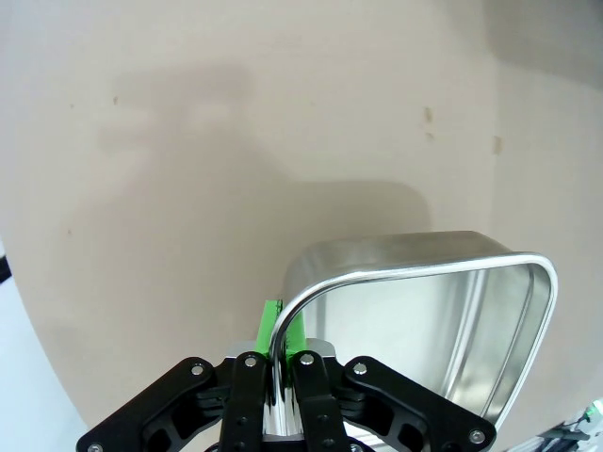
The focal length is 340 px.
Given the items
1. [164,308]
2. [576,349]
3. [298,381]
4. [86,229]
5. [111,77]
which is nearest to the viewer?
[298,381]

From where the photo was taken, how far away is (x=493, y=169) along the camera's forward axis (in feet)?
0.68

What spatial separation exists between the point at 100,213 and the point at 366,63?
0.19m

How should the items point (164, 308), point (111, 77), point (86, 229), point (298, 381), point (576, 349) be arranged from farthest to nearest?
point (576, 349)
point (164, 308)
point (86, 229)
point (111, 77)
point (298, 381)

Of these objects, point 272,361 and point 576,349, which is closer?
point 272,361

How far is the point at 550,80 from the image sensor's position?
190 mm

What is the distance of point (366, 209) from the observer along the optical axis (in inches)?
8.27

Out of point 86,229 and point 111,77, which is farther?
point 86,229

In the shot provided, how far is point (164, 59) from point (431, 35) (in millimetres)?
161

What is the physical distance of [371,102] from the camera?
188 millimetres

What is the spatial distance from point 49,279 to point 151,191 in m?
0.12

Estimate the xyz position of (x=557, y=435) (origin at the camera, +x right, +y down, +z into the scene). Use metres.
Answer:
(0.652, 0.522, 0.575)

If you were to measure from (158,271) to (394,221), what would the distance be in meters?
0.16

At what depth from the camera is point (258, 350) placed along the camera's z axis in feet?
0.38

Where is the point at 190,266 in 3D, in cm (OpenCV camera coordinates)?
(-7.1, 2.3, 21.2)

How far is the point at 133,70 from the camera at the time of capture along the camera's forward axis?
0.17 meters

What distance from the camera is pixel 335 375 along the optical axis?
0.342 feet

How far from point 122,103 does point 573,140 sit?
0.33 metres

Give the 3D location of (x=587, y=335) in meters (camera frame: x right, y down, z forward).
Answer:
(0.334, 0.123, 0.285)

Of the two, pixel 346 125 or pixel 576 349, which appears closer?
pixel 346 125

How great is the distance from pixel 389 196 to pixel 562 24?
0.688 ft

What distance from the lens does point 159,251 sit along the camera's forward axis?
8.15 inches

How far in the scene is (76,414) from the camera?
890 millimetres
